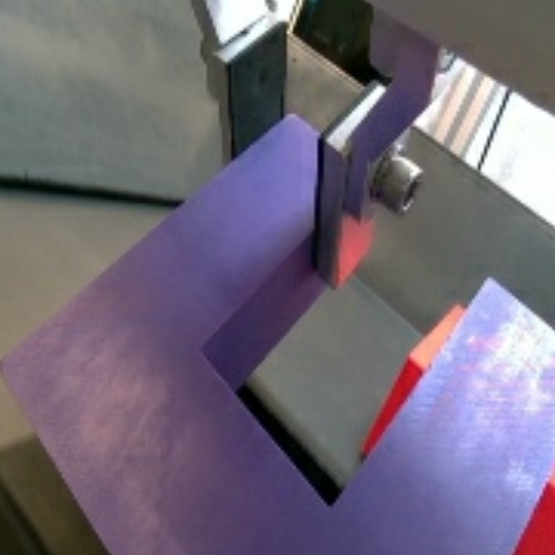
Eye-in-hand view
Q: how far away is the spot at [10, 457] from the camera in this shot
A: 14.0 cm
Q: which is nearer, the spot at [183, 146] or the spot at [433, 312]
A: the spot at [183, 146]
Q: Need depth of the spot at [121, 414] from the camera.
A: 14.9 cm
